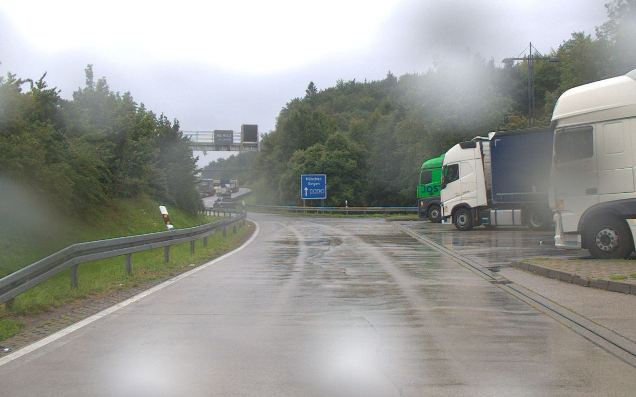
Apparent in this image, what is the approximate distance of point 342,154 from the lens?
71.2 metres

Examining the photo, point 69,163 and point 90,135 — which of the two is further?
point 90,135

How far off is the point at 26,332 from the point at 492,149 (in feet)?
77.2

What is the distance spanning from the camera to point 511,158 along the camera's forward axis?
27.9 m

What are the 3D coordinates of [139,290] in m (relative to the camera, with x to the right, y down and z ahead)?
(-2.96, 1.45, 11.32)

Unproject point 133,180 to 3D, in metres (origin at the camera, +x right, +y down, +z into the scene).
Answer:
(-6.79, -0.62, 25.18)

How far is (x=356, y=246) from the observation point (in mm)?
21307

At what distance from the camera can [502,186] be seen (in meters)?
28.2

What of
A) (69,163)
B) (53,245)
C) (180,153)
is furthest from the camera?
(180,153)

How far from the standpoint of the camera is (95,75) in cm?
2348

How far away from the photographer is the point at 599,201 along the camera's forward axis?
1453 centimetres

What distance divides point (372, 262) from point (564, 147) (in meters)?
5.12

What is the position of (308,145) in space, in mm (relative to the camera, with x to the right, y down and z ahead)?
(-1114, -5918, 79487)

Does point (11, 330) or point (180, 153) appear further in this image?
point (180, 153)

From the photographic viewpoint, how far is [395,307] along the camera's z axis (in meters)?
9.42

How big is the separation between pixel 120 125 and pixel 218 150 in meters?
39.6

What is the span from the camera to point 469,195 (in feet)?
97.2

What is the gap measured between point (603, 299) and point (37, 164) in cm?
1293

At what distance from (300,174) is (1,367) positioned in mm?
65257

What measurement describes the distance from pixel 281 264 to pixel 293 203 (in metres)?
57.7

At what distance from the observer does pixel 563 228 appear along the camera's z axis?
15.2m

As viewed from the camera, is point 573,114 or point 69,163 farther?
point 69,163

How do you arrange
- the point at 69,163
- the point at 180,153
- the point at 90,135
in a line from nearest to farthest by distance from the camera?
the point at 69,163, the point at 90,135, the point at 180,153
